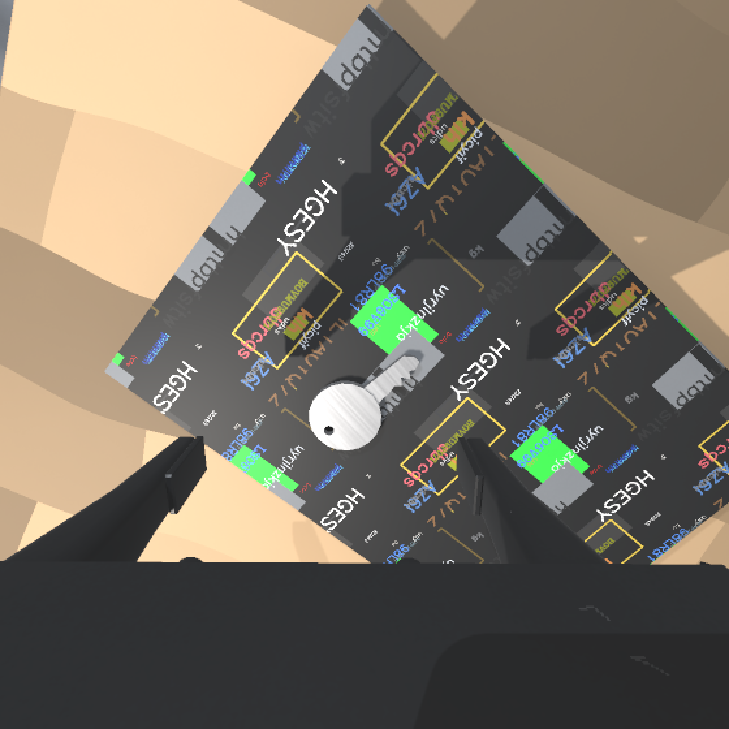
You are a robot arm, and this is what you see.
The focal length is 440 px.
Q: Measure the book seen at (451,287) to point (475,227), straight line. [cm]
A: ~2.2 centimeters.
Q: What is the true 3D distance from point (603,266) to the key seen at (356,406) in cm?
A: ~10.2 centimeters.
Q: Based on this photo, what's the distance between point (149,33) and point (595,517) in cm?
A: ~24.7 centimeters.
Q: What's the range from the camera to the book seen at (451,287) in cm?
A: ~15.9 centimeters.
Q: Can you tell how far point (245,46) is from the camera in cm?
A: ~14.8 centimeters.
